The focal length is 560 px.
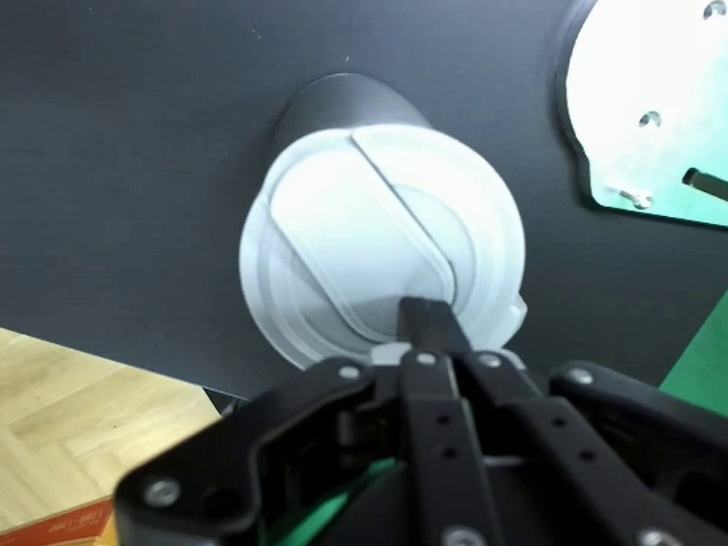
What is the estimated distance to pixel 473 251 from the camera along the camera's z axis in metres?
0.171

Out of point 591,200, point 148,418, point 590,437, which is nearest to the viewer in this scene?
point 590,437

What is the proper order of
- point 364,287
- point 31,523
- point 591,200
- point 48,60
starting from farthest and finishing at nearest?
point 31,523
point 591,200
point 48,60
point 364,287

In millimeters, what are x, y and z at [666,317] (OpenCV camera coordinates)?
(241, 36, 462)

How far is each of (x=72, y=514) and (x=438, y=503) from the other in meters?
1.679

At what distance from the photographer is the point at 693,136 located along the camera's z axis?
1.268ft

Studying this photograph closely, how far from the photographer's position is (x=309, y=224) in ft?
0.519

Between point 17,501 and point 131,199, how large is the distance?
4.755 feet

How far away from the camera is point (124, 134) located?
14.68 inches

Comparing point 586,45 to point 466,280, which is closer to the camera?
point 466,280

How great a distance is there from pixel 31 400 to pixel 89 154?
1186mm

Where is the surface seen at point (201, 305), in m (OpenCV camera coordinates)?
(-0.127, 0.026, 0.426)

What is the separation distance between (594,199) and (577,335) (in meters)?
0.121

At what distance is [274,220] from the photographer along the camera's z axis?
0.513 feet

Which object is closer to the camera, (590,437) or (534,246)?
(590,437)

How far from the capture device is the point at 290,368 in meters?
0.454

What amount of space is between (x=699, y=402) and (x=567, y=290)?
0.176 metres

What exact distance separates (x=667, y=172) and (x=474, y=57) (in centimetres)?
15.4

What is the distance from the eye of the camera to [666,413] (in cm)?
11.1

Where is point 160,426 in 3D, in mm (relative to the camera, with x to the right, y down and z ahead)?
(-515, 389, 1373)

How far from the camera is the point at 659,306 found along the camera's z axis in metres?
0.457

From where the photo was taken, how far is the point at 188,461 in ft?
0.295
